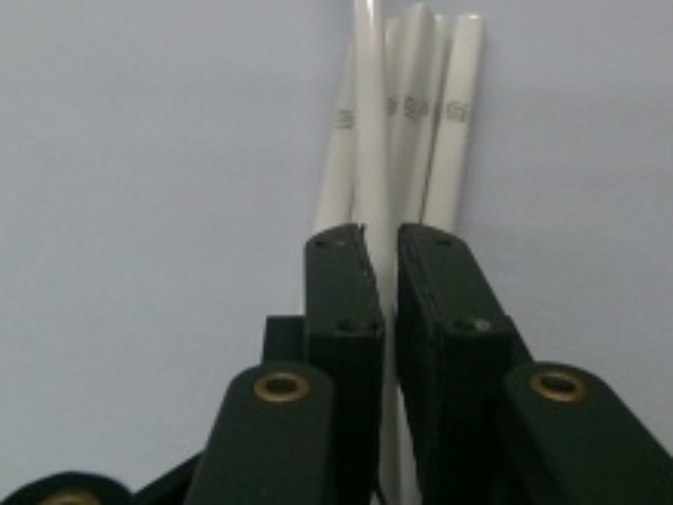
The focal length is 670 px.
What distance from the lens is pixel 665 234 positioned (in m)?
0.139

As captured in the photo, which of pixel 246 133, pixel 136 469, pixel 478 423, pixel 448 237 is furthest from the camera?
pixel 246 133

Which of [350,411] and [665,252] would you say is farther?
[665,252]

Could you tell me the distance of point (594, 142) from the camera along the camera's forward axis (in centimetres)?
15.1

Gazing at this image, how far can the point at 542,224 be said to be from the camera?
0.143 metres

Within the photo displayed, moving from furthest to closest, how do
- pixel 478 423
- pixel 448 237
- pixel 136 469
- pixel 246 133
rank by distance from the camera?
pixel 246 133, pixel 136 469, pixel 448 237, pixel 478 423

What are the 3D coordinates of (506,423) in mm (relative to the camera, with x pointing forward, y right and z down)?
(71, 18, 18)

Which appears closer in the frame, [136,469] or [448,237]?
[448,237]

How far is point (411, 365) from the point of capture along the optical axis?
8.8 cm

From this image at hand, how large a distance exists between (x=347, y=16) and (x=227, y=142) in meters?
0.049

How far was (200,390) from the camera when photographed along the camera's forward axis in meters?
0.135

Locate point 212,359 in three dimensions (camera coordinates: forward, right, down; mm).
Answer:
(137, -26, 22)

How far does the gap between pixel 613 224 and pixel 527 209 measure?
0.058ft

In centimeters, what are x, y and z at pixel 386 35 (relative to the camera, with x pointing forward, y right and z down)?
(16.0, 1.2, -5.3)

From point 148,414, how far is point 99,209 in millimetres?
52

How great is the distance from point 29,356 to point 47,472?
2.6 cm

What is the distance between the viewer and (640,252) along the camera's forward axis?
138mm

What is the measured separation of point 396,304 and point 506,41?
0.094 meters

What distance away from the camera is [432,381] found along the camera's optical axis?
77mm

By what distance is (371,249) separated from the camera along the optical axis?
11.3 cm

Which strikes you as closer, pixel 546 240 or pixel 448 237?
pixel 448 237

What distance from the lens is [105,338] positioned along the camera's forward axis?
142 millimetres

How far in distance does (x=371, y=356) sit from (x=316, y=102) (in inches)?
3.94
